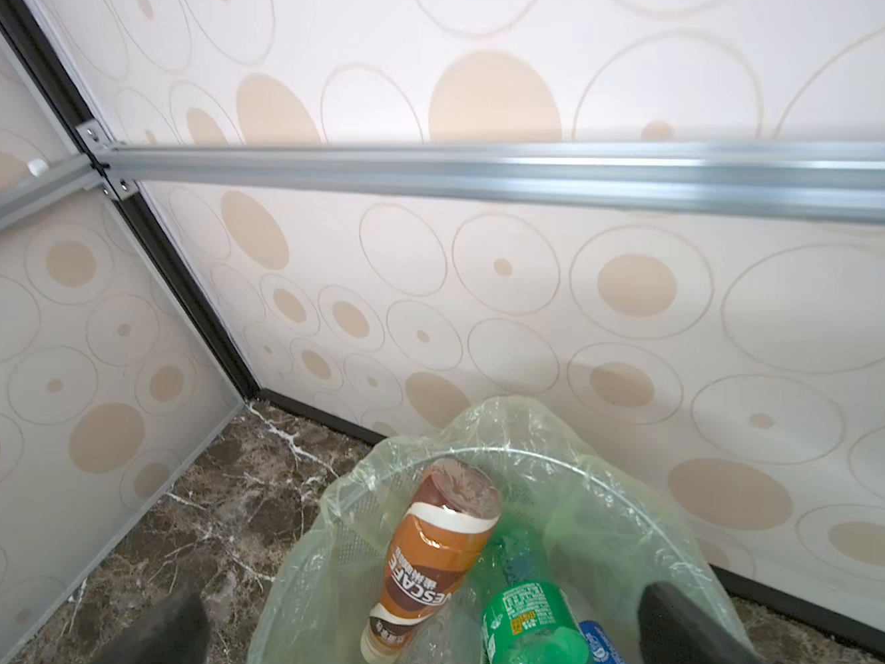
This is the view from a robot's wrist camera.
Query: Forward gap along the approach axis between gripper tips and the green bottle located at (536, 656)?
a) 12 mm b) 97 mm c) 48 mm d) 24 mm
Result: b
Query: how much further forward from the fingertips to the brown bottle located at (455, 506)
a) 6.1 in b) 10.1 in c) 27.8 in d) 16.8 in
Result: a
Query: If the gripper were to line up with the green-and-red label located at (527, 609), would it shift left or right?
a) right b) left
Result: a
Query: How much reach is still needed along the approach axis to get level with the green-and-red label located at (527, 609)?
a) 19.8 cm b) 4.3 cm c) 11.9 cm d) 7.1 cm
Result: c
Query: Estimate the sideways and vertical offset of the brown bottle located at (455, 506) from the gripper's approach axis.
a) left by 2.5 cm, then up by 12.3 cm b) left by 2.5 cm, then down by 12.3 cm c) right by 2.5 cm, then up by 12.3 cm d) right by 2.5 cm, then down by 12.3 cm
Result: d
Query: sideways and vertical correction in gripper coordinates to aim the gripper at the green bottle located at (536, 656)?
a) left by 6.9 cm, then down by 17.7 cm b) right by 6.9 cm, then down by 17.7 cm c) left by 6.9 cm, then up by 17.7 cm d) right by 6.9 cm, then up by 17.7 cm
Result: b
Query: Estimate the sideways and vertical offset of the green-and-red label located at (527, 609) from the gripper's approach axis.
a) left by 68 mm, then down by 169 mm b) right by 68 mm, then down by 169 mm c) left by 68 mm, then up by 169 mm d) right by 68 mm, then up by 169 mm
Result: b
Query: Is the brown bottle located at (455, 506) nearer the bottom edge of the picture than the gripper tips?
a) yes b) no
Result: b
